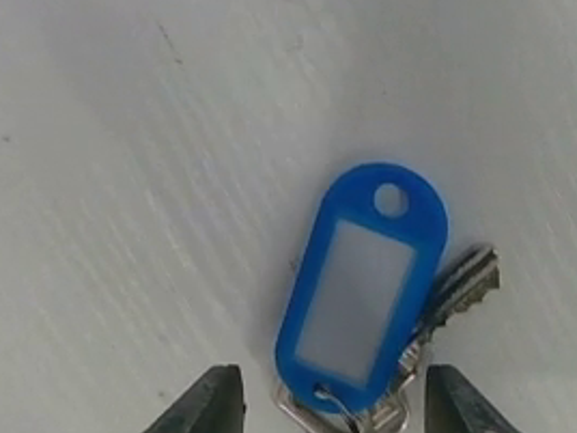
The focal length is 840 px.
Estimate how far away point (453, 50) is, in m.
0.126
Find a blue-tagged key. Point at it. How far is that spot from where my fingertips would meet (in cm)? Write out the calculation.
Where the fingertips would meet: pixel (329, 383), depth ≈ 14.9 cm
Blue-tagged key: pixel (380, 233), depth ≈ 14.2 cm
Ahead = object depth − fingertip depth = 14.2 − 14.9 = -0.7 cm
Right of the fingertips ≈ 0.9 cm
Down from the fingertips ≈ -2.6 cm
Distance = √(ahead² + right² + down²) = √((-0.7)² + 0.9² + (-2.6)²) = 2.8 cm
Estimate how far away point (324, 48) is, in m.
0.131
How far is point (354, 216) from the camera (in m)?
0.141
